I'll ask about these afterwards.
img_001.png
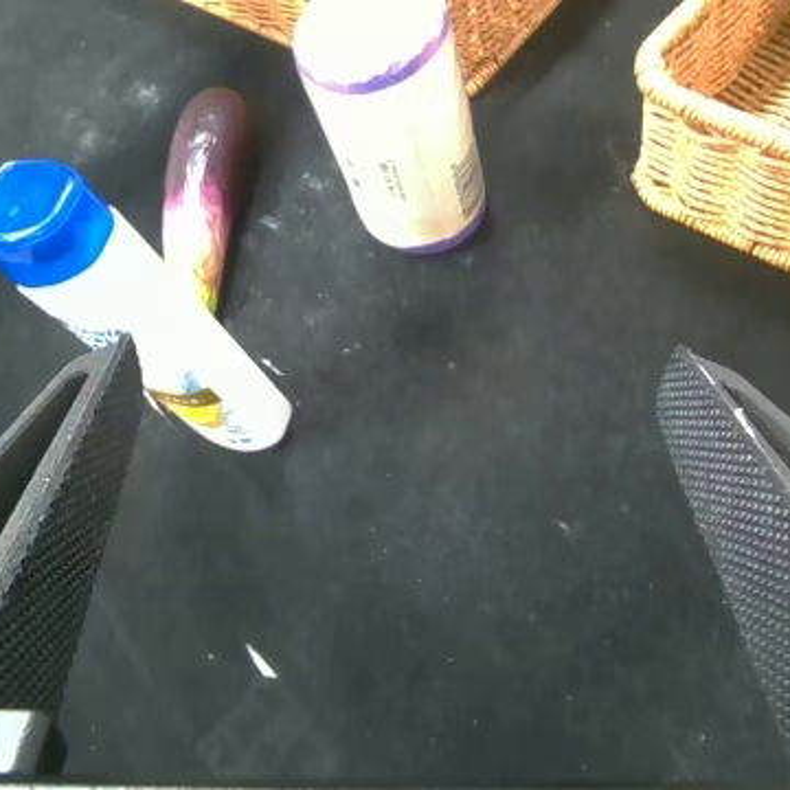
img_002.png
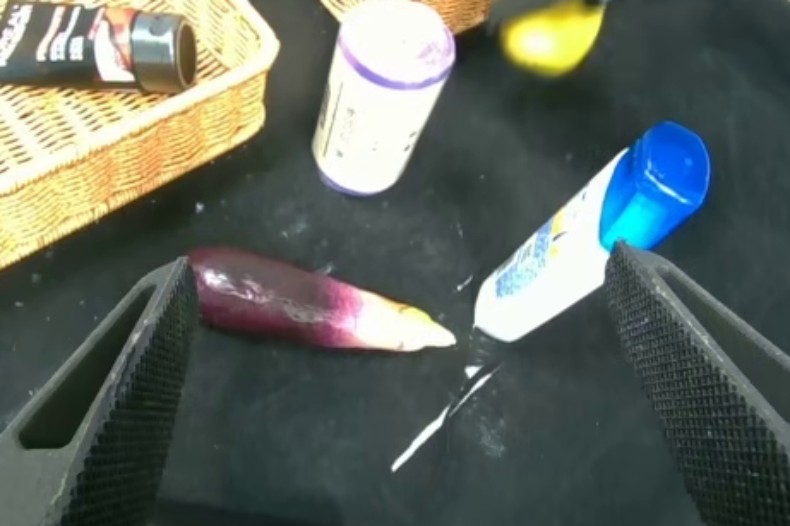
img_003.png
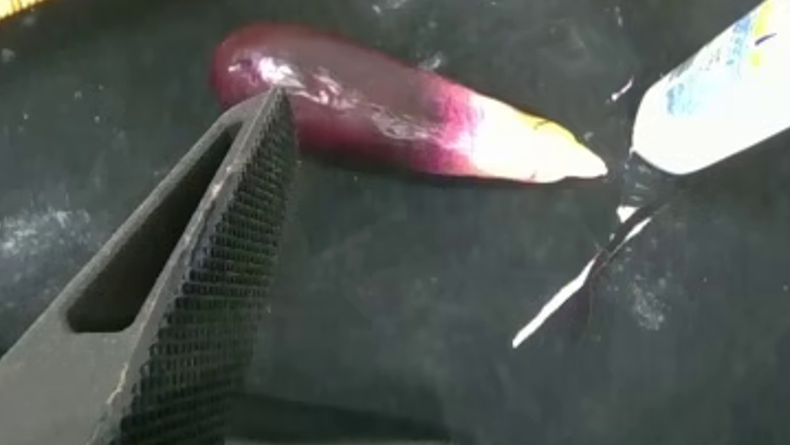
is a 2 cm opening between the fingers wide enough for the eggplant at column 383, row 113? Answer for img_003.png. No.
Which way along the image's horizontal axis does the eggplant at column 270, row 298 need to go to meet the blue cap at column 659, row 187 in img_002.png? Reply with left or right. Right.
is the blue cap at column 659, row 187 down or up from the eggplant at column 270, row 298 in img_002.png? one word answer Up.
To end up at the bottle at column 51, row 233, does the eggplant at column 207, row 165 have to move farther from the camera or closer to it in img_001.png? Closer.
